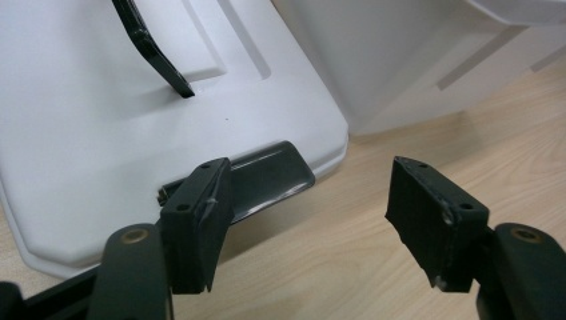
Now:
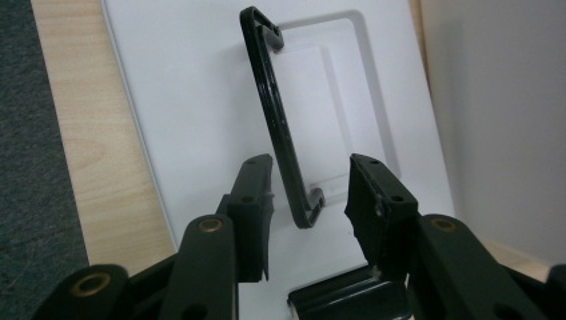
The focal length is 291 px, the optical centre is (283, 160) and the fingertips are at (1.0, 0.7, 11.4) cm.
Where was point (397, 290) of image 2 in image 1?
[292, 156]
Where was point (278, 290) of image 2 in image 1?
[146, 184]
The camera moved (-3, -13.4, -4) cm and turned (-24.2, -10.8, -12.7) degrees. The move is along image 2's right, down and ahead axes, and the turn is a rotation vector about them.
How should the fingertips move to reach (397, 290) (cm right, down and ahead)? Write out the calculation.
Match in image 1: (292, 156)
Lens distortion: small
Corrected for the turn = (292, 156) rotated by (24.2, 10.8, 12.7) degrees = (368, 32)
Shift in y = 32 − 290 = -258 px
Pixels from centre = 32 − 160 = -128 px
Depth = (focal length × move down − pixels from centre × move ahead) ÷ shift = (291 × (-13.4) − (-128) × (-4)) ÷ (-258) = (-3899.4 − 512) ÷ (-258) = -4411.4 ÷ (-258) = 17.1 cm
Right of the camera = (x − centre x) × depth ÷ focal length = (397 − 283) × 17.1 ÷ 291 = 6.7 cm
Down from the camera = (y − centre y) × depth ÷ focal length = (290 − 160) × 17.1 ÷ 291 = 7.6 cm
Offset = (right, down, depth) − fingertips = (6.7, 7.6, 17.1) − (1.0, 0.7, 11.4) = (5.7, 6.9, 5.7) cm
Would closing now pinch that exact spot? no
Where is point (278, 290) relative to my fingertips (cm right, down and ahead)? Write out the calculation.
Match in image 1: (146, 184)
Lens distortion: small
Corrected for the turn = (146, 184) rotated by (24.2, 10.8, 12.7) degrees = (213, 35)
Shift in y = 35 − 290 = -255 px
Pixels from centre = 35 − 160 = -125 px
Depth = (focal length × move down − pixels from centre × move ahead) ÷ shift = (291 × (-13.4) − (-125) × (-4)) ÷ (-255) = (-3899.4 − 500) ÷ (-255) = -4399.4 ÷ (-255) = 17.3 cm
Right of the camera = (x − centre x) × depth ÷ focal length = (278 − 283) × 17.3 ÷ 291 = -0.3 cm
Down from the camera = (y − centre y) × depth ÷ focal length = (290 − 160) × 17.3 ÷ 291 = 7.7 cm
Offset = (right, down, depth) − fingertips = (-0.3, 7.7, 17.3) − (1.0, 0.7, 11.4) = (-1.3, 7.0, 5.9) cm
Would closing now pinch that exact spot? no
